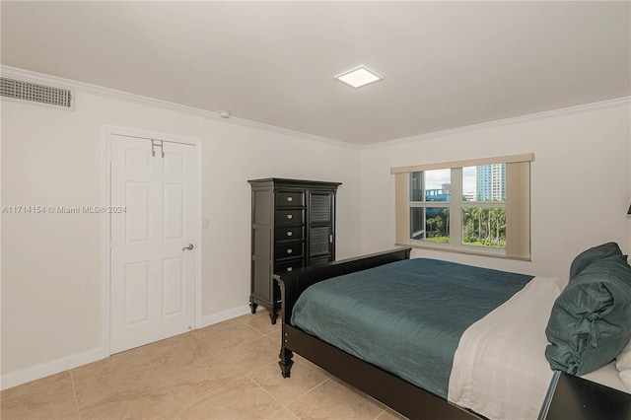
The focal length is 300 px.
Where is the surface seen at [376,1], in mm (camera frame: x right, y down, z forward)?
(325, -1117, 1590)

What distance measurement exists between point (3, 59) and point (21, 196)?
3.43 feet

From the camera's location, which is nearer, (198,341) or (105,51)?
(105,51)

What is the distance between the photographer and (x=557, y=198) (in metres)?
3.34

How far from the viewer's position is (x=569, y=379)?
122cm

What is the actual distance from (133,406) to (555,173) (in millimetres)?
4583

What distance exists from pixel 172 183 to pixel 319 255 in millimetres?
2093

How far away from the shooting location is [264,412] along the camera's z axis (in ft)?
6.74

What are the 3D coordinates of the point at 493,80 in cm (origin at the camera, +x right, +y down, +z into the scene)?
(153, -112, 256)

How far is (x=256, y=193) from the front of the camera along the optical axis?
12.6 ft

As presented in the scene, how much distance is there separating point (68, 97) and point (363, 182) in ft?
13.6

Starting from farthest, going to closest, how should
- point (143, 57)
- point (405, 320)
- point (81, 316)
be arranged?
1. point (81, 316)
2. point (143, 57)
3. point (405, 320)

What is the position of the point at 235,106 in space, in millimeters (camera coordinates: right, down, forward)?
(-892, -1143, 3293)

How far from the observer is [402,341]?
5.74ft

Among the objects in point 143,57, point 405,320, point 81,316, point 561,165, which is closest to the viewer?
point 405,320

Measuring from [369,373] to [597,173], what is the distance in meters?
3.22

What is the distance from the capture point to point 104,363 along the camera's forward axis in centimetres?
271

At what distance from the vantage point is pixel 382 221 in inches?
199

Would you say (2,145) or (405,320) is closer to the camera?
(405,320)

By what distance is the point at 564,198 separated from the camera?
330cm

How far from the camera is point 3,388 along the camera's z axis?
2.32m

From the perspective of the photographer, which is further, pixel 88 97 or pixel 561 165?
pixel 561 165

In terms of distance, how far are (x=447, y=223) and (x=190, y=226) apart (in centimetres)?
354
